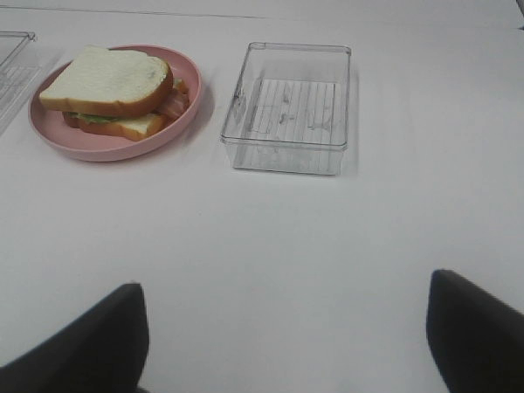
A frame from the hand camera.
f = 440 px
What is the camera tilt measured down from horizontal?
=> 50°
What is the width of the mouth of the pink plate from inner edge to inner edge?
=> 19.6 centimeters
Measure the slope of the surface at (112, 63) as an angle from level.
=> 1°
